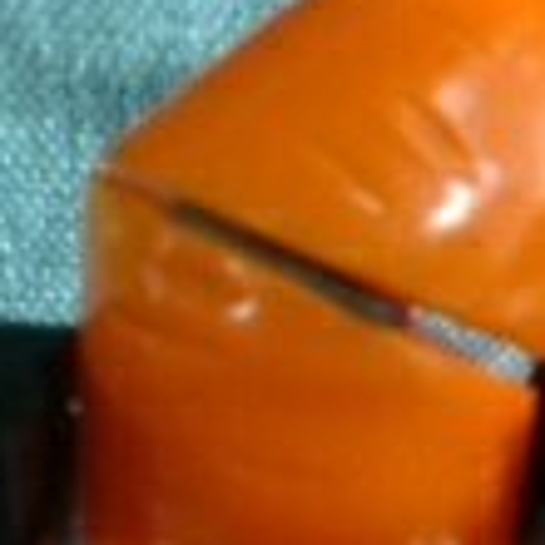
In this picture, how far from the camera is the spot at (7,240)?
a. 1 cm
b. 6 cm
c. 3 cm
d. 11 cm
d
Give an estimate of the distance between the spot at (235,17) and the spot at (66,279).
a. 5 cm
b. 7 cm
a
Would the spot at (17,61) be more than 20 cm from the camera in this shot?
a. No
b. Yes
a
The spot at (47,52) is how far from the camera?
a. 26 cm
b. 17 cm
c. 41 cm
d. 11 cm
d
